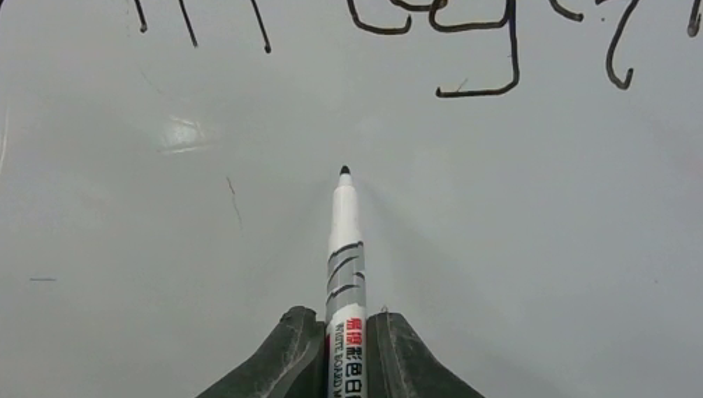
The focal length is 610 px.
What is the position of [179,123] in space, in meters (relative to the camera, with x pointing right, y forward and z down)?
(-0.059, 0.210, -0.025)

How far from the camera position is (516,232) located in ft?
0.692

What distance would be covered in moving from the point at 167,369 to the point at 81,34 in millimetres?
139

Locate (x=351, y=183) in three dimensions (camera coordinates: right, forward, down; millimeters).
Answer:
(0, 194, -5)

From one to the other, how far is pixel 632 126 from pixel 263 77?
0.118 meters

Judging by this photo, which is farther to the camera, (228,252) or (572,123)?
(228,252)

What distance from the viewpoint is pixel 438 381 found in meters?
0.092

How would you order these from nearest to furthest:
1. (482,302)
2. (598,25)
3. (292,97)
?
(598,25) < (292,97) < (482,302)

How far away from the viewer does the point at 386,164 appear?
20.6 cm

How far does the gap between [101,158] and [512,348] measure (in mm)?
169

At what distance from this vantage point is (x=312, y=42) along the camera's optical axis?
0.193 m

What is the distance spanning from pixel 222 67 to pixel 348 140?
47 millimetres

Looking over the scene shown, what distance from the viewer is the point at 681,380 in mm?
229

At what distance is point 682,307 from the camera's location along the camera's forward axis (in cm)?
21.5

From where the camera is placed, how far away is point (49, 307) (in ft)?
0.827

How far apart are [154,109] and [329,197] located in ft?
0.218

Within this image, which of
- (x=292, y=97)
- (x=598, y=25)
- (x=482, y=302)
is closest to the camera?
(x=598, y=25)

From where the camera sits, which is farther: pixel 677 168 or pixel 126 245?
pixel 126 245

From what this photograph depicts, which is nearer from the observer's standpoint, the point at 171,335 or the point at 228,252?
the point at 228,252

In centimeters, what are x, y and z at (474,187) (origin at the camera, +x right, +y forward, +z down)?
(4.2, 20.6, -0.3)

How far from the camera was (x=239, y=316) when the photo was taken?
0.794ft

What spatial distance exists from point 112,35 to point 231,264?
0.294ft

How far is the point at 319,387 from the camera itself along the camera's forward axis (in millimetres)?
114
